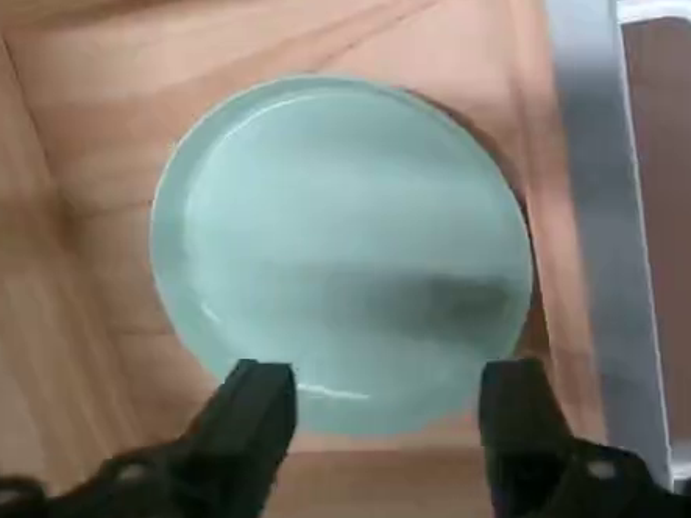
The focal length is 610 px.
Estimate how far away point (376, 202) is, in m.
0.296
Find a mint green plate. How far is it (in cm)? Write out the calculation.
Position in the image: (339, 234)
Edges: (175, 153), (511, 352)
Apparent size = √((511 − 175)² + (352 − 153)²) = 391 px
Physical size ≈ 19.4 cm
Distance = focal length × physical size ÷ apparent size = 610 × 19.4 ÷ 391 = 30.3 cm
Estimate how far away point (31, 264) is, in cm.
31.5
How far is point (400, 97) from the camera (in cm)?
27.7
